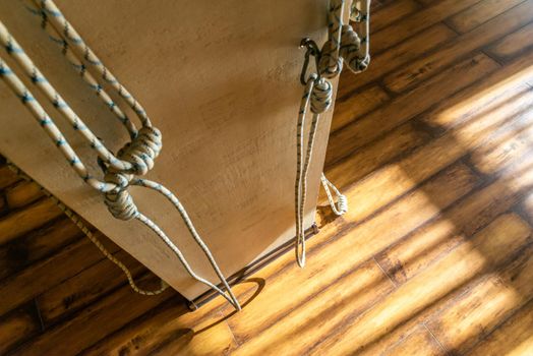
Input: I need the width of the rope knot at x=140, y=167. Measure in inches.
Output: around 1.8in
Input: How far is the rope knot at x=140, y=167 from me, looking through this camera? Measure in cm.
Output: around 62.3cm
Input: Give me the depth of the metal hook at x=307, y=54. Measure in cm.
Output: around 73.0cm
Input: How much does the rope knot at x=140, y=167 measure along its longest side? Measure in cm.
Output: around 12.7cm
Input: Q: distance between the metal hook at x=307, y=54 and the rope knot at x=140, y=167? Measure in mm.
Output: around 301mm
